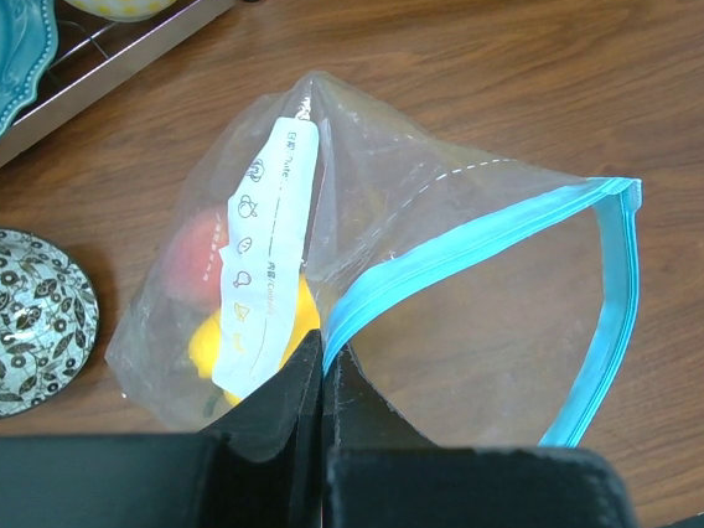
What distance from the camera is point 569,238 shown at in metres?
0.355

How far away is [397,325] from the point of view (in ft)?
1.142

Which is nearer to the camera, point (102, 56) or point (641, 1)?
point (102, 56)

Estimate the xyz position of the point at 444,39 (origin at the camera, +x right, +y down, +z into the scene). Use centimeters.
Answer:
(7.1, -17.4, 37.1)

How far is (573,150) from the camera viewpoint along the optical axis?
36.2 cm

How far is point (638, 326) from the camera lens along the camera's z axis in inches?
13.76

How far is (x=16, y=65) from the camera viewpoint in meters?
0.305

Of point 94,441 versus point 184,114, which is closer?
point 94,441

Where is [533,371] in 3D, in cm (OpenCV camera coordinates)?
(13.1, 7.7, 34.5)

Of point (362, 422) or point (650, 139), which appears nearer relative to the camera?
point (362, 422)

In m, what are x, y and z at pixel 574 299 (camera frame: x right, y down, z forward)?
(0.163, 0.026, 0.351)

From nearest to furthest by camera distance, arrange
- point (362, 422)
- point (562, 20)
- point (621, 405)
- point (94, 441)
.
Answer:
point (94, 441) → point (362, 422) → point (621, 405) → point (562, 20)

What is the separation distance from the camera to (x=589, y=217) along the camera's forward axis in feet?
1.173

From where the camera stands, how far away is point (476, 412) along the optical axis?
34.2 centimetres

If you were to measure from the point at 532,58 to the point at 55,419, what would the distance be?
0.442 m

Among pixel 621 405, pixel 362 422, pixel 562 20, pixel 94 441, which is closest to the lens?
pixel 94 441

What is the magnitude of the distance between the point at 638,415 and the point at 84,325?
396mm

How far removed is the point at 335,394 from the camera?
0.320 feet

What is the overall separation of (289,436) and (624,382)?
0.345 metres

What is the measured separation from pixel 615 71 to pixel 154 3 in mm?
335

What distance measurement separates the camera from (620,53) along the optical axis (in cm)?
37.1

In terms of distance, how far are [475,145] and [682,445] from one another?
0.263 metres

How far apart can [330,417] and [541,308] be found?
0.299 m
